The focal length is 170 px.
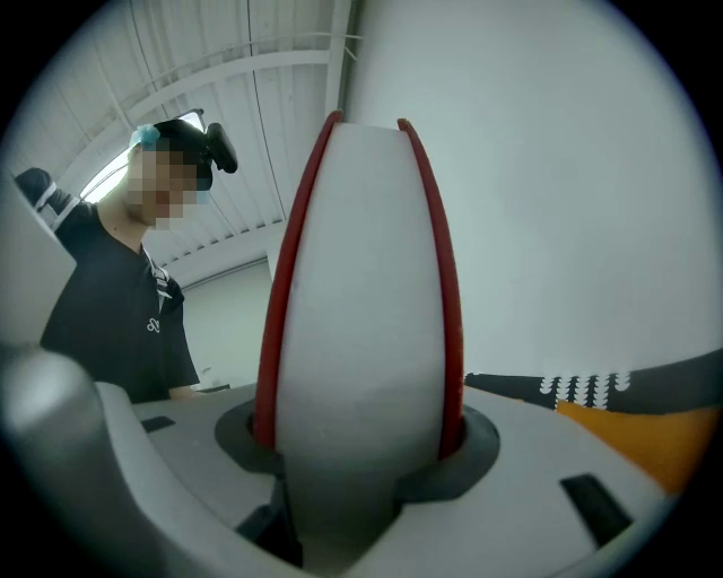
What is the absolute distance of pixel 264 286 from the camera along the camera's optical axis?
6.181 ft

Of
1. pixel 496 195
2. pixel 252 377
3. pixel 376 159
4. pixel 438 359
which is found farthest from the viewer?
pixel 252 377

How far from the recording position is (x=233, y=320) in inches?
67.56

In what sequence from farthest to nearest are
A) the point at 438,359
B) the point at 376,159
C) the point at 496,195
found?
the point at 496,195 > the point at 376,159 > the point at 438,359

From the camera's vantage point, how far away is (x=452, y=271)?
0.07 metres

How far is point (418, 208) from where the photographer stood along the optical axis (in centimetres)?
7.9

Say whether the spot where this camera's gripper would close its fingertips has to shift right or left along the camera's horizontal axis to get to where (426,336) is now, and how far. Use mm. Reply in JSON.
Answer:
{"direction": "right", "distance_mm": 33}

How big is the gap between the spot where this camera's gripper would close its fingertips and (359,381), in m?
0.05

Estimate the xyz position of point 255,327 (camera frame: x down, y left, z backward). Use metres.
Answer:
(0.441, 1.197, -1.735)

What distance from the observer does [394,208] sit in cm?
7.9

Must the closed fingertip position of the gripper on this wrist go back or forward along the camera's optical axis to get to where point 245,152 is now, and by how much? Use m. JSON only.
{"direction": "forward", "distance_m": 0.983}

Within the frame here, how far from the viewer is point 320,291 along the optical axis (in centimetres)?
6.9

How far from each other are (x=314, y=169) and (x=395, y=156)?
1.98 inches

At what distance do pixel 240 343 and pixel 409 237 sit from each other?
7.236ft

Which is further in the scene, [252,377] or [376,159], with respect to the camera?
[252,377]

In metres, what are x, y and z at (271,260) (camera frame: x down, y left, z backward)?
(-0.345, 1.066, -1.879)

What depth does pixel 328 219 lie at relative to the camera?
7.7 centimetres

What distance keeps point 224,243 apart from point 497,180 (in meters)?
2.62

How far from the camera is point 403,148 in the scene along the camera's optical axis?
91mm

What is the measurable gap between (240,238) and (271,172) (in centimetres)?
95.4

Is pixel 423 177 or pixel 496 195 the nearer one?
pixel 423 177

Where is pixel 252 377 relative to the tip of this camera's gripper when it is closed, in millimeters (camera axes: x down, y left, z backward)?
(921, 1190, -1461)

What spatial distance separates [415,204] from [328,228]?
45 mm

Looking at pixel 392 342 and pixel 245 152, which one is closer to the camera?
pixel 392 342

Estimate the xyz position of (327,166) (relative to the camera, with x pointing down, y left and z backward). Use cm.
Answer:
(-7.1, 2.0, -8.6)

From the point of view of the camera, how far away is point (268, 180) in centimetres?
143.8

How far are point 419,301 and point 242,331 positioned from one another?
219.6 centimetres
